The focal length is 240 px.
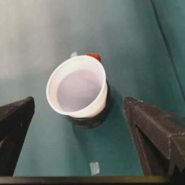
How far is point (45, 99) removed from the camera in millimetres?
388

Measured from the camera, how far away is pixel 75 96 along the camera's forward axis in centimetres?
34.7

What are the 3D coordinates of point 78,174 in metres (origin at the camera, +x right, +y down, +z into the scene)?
(-0.020, 0.117, 0.337)

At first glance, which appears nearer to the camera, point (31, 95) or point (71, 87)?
point (71, 87)

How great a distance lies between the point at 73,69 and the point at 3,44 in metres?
0.185

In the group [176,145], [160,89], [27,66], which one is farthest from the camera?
[27,66]

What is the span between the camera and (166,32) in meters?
0.416

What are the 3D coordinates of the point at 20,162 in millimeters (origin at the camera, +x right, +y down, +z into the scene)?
(-108, 104, 352)

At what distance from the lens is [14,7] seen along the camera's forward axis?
1.548ft

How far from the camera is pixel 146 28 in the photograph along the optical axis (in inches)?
16.65

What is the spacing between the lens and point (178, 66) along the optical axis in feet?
1.277

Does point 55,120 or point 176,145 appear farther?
point 55,120

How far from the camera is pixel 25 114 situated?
110 millimetres

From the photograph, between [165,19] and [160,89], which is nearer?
[160,89]

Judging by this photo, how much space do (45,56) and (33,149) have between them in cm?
16.0

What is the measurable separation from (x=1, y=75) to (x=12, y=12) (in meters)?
0.138

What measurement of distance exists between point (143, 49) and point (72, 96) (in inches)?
5.92

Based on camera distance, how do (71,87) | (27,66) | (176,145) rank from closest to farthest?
(176,145), (71,87), (27,66)

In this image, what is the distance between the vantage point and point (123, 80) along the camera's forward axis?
0.388 m

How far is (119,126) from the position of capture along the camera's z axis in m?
0.359

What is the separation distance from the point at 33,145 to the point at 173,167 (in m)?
0.319

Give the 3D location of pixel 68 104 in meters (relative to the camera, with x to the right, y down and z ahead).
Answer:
(-0.033, 0.016, 0.331)

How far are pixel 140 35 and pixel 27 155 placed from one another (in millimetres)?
270
